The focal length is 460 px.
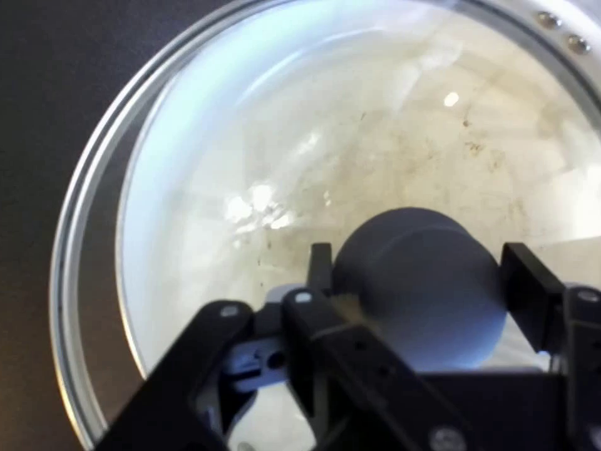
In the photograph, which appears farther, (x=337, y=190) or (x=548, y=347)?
(x=337, y=190)

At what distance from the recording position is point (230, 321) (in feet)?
0.369

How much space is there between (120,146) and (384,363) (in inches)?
6.67

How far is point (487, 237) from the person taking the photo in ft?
0.857

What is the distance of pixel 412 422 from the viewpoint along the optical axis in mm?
71

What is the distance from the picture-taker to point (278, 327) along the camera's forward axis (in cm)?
11.9

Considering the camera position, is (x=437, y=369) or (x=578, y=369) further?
(x=437, y=369)

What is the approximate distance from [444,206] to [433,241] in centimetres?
11.0

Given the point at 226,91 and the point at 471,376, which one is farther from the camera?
the point at 226,91

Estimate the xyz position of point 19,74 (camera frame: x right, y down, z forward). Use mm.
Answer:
(-160, -87, 276)

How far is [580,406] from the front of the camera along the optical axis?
7.4cm

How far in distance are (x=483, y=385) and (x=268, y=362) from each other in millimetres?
52

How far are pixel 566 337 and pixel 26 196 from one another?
0.288 meters

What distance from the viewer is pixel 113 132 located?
210 millimetres

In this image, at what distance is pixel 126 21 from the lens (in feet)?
0.895

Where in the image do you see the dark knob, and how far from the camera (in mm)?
(419, 294), 157 mm

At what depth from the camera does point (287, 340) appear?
11.5 centimetres

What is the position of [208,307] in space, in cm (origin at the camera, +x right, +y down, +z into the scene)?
(-2.3, 2.0, 11.7)

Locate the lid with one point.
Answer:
[282, 143]
